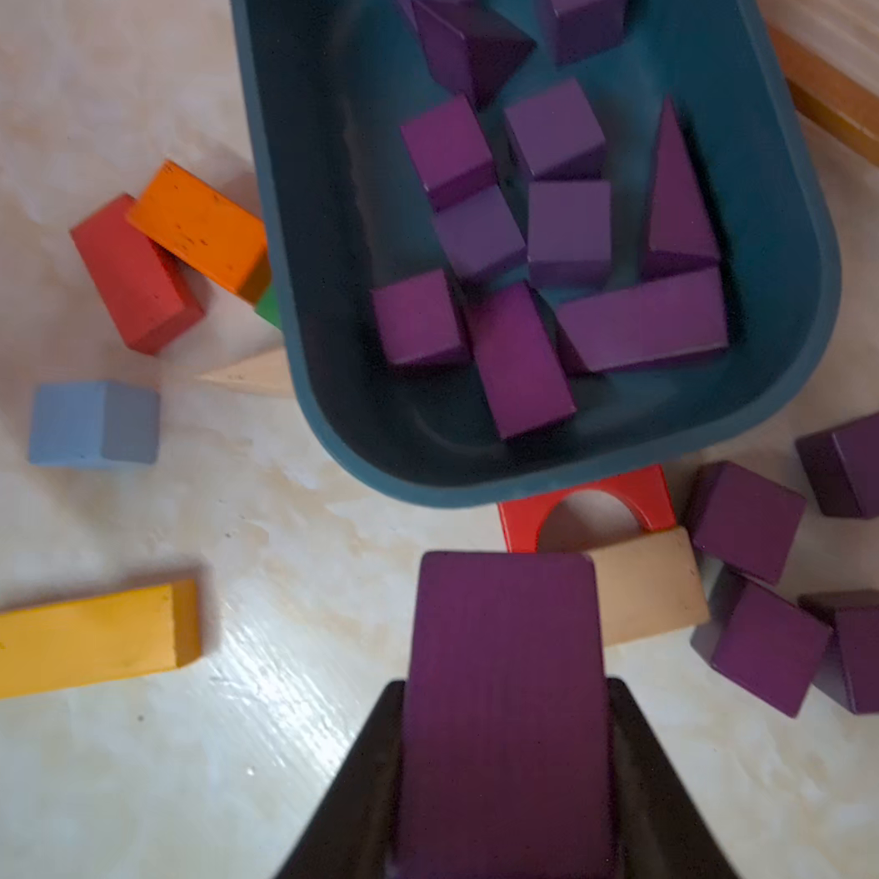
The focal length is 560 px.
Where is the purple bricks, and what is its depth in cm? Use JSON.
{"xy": [569, 231], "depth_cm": 20.4}
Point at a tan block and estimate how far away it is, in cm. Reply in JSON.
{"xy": [647, 596], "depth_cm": 18.4}
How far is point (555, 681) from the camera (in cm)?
7.7
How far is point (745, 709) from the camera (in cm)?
20.2
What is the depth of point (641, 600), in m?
0.18
